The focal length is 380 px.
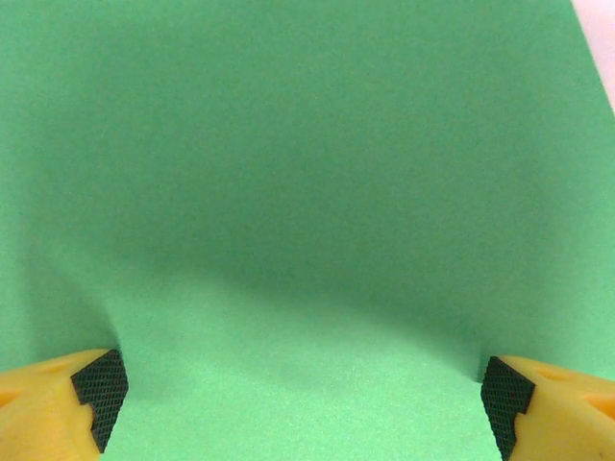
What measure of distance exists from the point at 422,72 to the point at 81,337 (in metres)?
0.10

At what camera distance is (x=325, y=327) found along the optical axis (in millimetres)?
91

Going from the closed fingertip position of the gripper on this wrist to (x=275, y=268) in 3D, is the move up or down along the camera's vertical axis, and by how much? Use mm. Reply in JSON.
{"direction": "up", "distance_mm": 26}

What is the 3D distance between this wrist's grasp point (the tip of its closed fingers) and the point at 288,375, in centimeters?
0.4

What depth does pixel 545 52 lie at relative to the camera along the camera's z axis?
3.01 inches

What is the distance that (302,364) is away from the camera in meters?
0.09

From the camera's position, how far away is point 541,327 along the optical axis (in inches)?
3.60

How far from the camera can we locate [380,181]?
0.08m

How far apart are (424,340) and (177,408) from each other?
6.4 cm

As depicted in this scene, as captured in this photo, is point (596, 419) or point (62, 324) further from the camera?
point (62, 324)

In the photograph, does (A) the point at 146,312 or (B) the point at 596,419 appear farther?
(A) the point at 146,312

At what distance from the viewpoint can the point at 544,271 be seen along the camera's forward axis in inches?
3.45

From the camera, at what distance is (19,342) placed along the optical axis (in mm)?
91

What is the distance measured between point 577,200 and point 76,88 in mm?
111

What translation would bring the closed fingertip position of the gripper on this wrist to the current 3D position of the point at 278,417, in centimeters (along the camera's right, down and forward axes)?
(-0.7, 1.3, 0.2)

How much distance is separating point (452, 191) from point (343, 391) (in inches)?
2.17

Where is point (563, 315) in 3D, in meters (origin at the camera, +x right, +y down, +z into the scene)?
(0.064, 0.020, 0.091)

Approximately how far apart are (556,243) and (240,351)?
3.08 inches

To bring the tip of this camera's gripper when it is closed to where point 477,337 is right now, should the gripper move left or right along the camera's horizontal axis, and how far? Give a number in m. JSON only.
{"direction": "right", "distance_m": 0.042}

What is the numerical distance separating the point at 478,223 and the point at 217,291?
6.1cm

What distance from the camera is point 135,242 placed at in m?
0.09

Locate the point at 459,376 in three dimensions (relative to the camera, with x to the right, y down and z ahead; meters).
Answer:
(0.040, 0.036, 0.095)

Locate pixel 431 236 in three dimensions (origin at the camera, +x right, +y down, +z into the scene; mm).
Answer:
(30, 1, 86)

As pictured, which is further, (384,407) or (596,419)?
(384,407)

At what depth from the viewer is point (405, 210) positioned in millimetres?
84
